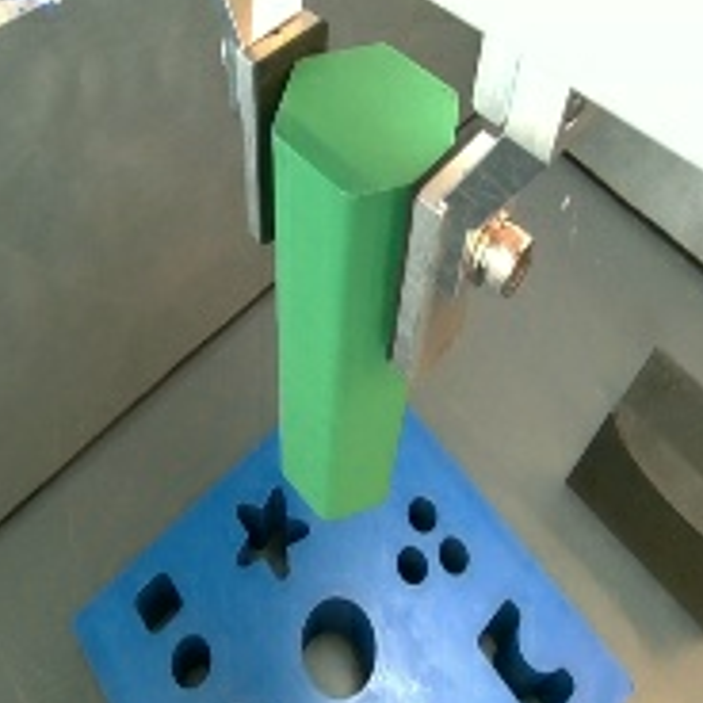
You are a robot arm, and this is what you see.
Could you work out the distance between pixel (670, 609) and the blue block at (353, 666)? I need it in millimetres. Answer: 223
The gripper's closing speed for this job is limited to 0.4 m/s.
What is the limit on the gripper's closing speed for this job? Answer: 0.4 m/s
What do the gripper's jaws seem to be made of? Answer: Metal
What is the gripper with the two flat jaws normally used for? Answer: It is used to grasp and hold objects so they can be moved or placed.
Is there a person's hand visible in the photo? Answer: No, there is no hand in view.
